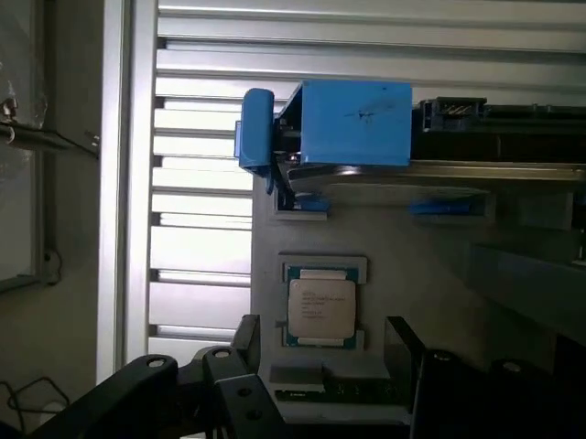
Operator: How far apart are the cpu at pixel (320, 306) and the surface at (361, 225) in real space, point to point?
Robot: Around 5.9 cm
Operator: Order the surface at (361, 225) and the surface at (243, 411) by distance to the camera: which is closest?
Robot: The surface at (243, 411)
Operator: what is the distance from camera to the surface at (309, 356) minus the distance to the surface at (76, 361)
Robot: Around -87.0 cm
